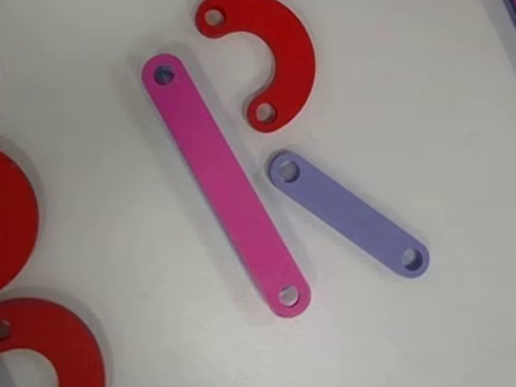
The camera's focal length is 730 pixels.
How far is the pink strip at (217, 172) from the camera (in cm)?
32.6
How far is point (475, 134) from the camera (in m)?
0.36
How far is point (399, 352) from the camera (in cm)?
33.9
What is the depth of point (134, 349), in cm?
32.4
